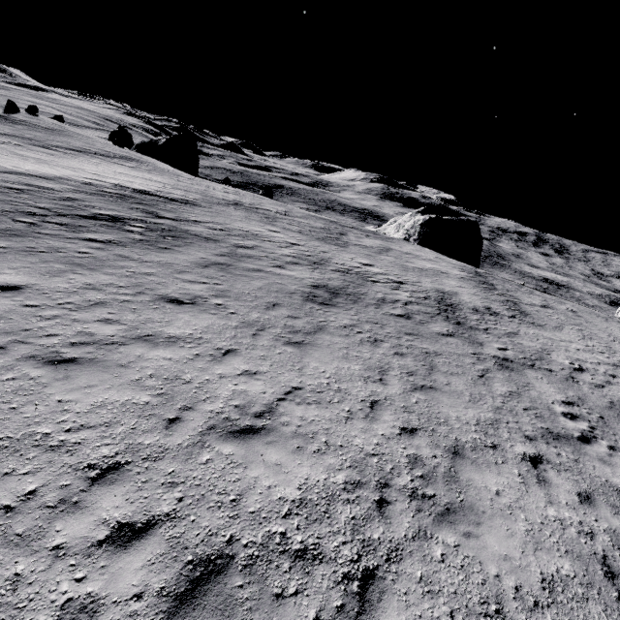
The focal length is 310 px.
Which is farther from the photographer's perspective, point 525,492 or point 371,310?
point 371,310

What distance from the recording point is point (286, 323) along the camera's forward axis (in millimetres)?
11078

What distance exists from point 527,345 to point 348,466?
1450 cm

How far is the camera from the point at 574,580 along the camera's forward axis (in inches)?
203

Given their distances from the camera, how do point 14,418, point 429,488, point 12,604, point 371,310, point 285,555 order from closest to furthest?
point 12,604 → point 285,555 → point 14,418 → point 429,488 → point 371,310

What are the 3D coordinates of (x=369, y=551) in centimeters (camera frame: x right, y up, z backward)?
(90, -367, -471)

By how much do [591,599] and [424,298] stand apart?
1512cm

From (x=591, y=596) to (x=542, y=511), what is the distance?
4.68 feet

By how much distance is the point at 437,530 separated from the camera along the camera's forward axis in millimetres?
5324

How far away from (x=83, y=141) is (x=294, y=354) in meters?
48.8

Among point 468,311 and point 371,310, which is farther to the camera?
point 468,311

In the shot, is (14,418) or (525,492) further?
(525,492)

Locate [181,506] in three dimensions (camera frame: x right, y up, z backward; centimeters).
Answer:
(-190, -290, -459)

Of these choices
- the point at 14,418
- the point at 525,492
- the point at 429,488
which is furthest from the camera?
the point at 525,492

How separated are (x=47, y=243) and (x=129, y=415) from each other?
9773 mm

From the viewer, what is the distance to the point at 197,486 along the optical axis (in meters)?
4.91

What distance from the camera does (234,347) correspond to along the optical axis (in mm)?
8797

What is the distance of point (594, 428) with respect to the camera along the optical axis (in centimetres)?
1005

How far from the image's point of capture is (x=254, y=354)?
8.75 metres

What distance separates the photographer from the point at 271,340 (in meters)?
9.70

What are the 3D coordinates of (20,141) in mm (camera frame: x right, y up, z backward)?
(-27285, 15859, -29250)

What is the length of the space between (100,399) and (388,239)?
1388 inches

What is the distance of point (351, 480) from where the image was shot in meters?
5.79
